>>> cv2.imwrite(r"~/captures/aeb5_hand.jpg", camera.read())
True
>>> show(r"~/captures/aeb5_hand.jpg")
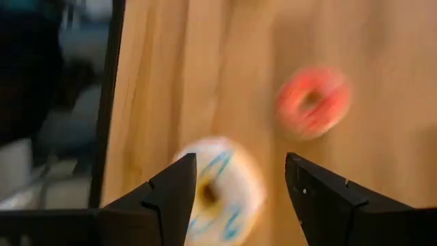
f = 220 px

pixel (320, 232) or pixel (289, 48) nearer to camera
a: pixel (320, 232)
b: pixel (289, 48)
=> a: pixel (320, 232)
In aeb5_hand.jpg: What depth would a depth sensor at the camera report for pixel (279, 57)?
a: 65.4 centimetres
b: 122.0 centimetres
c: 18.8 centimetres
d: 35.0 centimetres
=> c: 18.8 centimetres
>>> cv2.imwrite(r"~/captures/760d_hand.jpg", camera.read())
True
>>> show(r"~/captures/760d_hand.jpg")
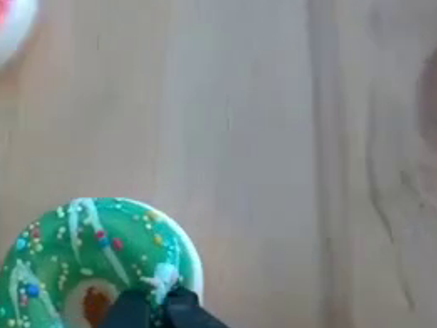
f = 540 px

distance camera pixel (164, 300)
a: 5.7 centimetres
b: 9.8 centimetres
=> b: 9.8 centimetres
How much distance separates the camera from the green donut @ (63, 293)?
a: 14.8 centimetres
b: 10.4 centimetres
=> b: 10.4 centimetres
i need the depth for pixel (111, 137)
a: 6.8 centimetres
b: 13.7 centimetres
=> b: 13.7 centimetres
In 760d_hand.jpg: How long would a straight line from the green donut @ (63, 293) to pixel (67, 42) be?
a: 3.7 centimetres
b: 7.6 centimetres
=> b: 7.6 centimetres
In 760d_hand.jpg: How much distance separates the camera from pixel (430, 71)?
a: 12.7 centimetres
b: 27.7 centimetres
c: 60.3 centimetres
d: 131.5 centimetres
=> a: 12.7 centimetres
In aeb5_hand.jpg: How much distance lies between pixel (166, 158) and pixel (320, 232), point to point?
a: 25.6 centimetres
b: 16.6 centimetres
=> b: 16.6 centimetres
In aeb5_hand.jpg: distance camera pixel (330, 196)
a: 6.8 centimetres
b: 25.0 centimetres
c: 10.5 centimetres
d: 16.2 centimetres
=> a: 6.8 centimetres
